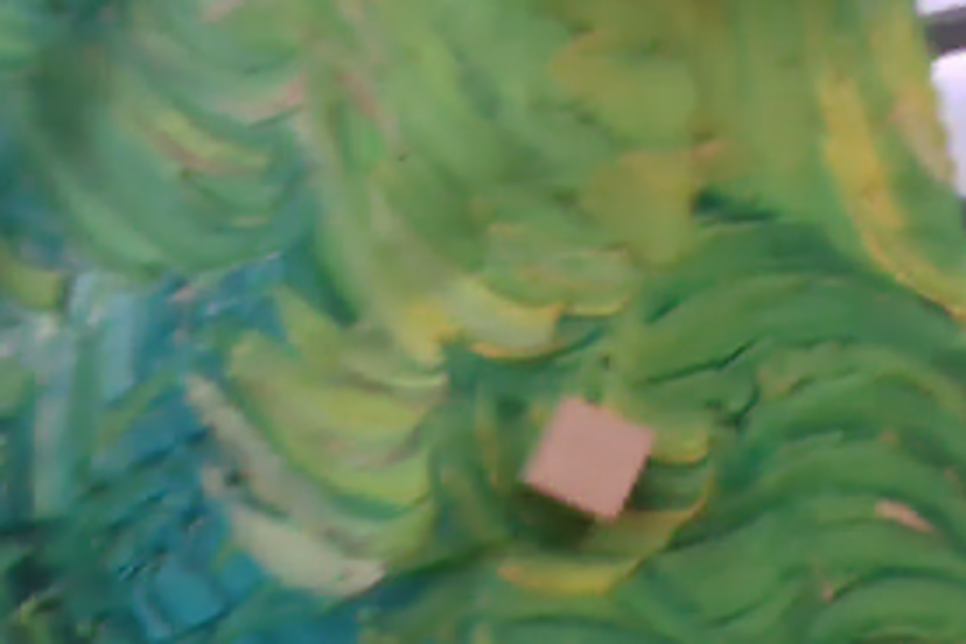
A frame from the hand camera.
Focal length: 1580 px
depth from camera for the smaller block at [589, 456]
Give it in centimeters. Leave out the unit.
32.4
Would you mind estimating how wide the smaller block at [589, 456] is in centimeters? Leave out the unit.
2.2
